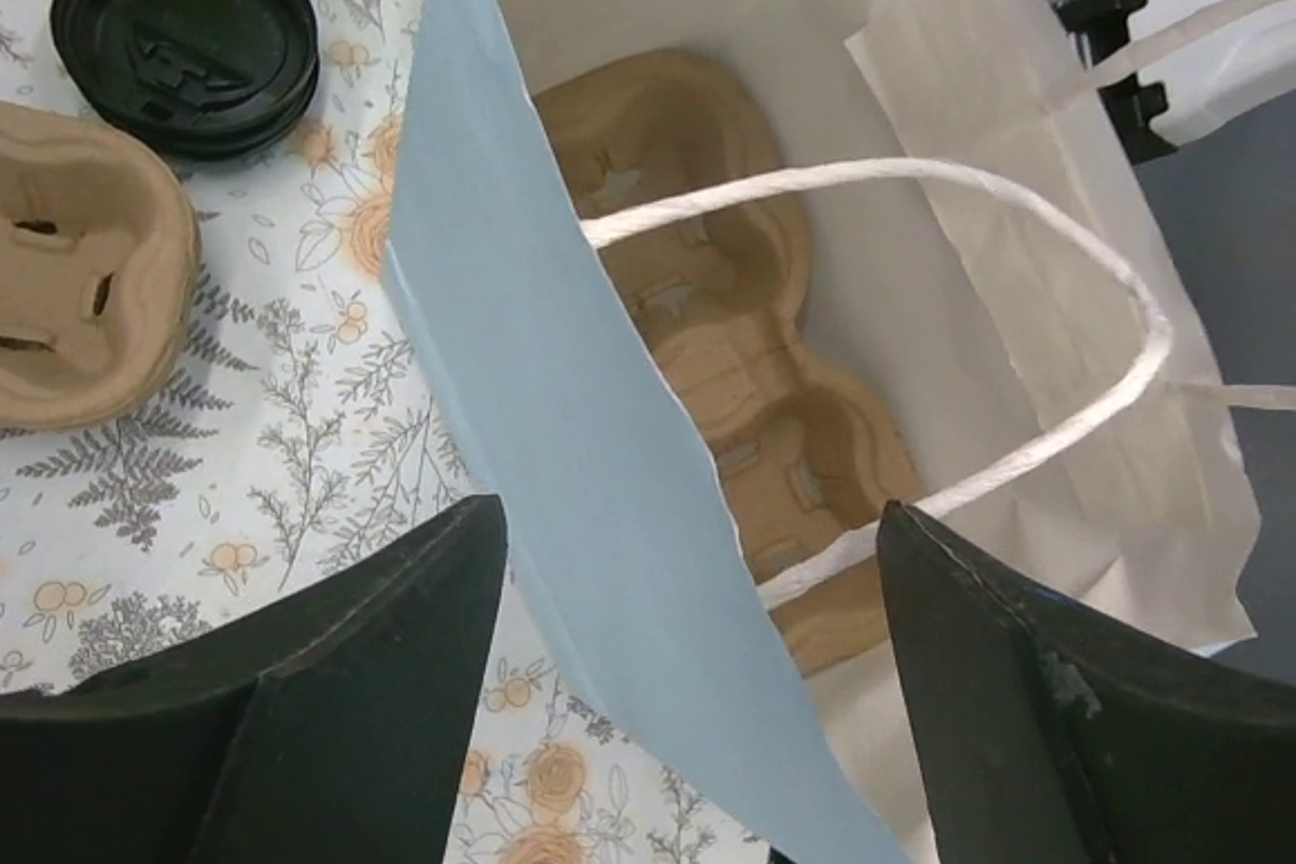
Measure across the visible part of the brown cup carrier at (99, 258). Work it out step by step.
True size ≈ 10.1 cm
Edge pixels: (99, 126), (99, 419)
Apparent size = 419 − 126 = 293 px
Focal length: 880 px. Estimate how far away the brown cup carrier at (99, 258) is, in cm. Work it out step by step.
Depth = focal length × true size / apparent size = 880 × 10.1 / 293 = 30.3 cm
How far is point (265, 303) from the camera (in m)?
0.371
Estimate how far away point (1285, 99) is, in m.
0.675
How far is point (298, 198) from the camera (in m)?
0.381
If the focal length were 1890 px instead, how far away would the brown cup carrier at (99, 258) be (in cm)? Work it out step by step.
Depth = focal length × true size / apparent size = 1890 × 10.1 / 293 = 65.2 cm
